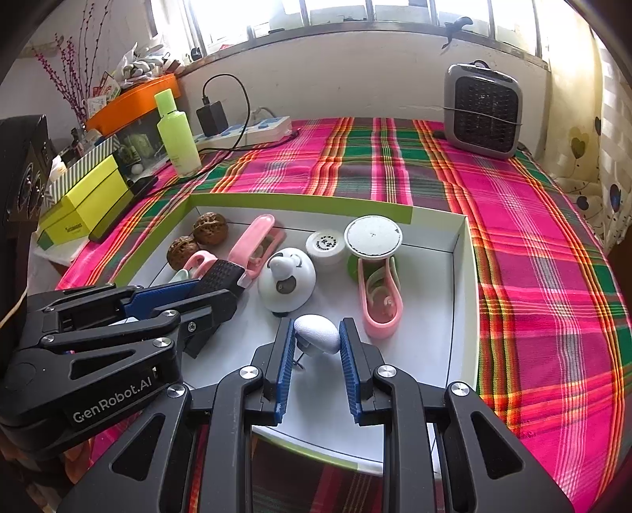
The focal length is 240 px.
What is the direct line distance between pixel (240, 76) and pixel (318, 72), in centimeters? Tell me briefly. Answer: distance from pixel (240, 76) to pixel (318, 72) is roughly 19.5 cm
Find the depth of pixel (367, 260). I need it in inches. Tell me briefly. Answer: In camera coordinates, pixel (367, 260) has a depth of 5.3 in.
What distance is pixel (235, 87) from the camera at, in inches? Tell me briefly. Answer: The z-distance from the camera to pixel (235, 87) is 18.3 in.
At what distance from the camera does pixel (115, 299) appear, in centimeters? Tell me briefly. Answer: Pixel (115, 299) is at a depth of 10.8 cm.
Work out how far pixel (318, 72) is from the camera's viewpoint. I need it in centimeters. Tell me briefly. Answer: From the viewpoint of this photo, pixel (318, 72) is 41.4 cm away.
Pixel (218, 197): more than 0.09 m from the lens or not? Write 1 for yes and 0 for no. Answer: 1
